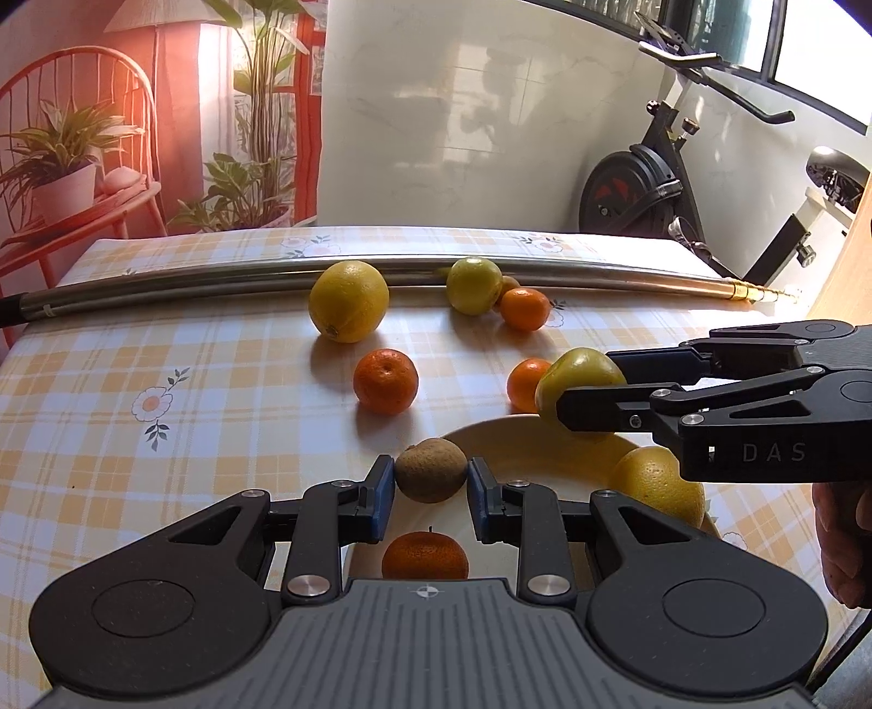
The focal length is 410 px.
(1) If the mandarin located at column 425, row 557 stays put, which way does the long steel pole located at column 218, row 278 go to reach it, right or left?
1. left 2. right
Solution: 2. right
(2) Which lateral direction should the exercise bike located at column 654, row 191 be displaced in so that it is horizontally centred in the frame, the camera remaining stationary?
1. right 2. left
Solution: 2. left
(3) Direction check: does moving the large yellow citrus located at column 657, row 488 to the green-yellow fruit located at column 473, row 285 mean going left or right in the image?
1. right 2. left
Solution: 2. left
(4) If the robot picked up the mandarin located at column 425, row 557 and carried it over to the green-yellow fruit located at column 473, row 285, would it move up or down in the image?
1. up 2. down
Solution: 1. up
